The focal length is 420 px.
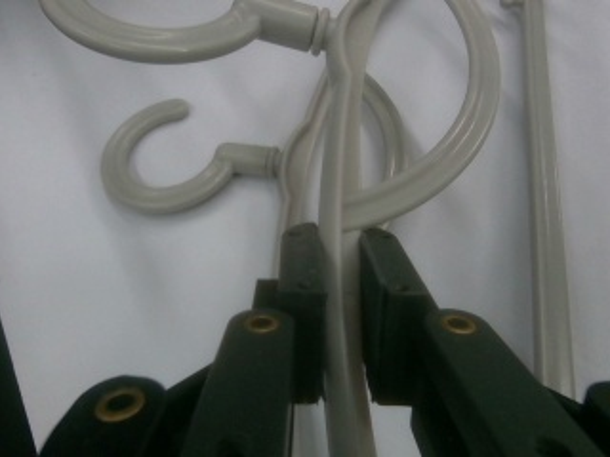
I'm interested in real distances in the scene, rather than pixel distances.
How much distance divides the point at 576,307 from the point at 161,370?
0.497 feet

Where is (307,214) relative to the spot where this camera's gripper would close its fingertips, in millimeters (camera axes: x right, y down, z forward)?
(-6, -12, 56)

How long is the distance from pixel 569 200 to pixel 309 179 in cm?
10.6

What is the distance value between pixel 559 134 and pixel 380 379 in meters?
0.16

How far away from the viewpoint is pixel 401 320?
73 millimetres

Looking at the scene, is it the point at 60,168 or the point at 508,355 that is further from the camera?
the point at 60,168

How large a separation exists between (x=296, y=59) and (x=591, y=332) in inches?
6.88

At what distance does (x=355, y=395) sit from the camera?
0.261 ft

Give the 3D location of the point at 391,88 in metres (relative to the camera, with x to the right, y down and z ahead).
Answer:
(0.042, -0.068, 0.200)

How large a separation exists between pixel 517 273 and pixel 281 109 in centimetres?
12.5

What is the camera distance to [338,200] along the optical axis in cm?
9.4

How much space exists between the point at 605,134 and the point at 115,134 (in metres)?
0.22

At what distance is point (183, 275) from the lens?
164 millimetres

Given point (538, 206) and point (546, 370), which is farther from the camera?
point (538, 206)

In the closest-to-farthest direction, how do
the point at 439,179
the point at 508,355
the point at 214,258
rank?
1. the point at 508,355
2. the point at 439,179
3. the point at 214,258

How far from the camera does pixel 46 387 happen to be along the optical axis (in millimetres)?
148

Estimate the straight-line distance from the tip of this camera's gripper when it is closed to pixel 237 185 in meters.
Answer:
0.08

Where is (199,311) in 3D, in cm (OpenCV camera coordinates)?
(-4.0, 3.2, 15.7)

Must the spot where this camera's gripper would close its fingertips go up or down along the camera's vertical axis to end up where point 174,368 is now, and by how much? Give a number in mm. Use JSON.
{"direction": "down", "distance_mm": 44}

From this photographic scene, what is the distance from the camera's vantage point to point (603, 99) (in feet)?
0.63

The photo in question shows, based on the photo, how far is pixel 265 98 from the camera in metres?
0.20

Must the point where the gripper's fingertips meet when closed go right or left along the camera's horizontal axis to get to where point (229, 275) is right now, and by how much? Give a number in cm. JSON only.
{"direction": "left", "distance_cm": 3.6}

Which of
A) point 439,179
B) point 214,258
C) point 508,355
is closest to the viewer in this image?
point 508,355

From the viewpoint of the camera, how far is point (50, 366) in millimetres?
151

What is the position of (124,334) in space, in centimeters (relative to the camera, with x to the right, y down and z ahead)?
(-6.8, 4.0, 15.5)

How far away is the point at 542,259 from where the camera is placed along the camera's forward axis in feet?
0.52

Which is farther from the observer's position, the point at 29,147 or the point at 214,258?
the point at 29,147
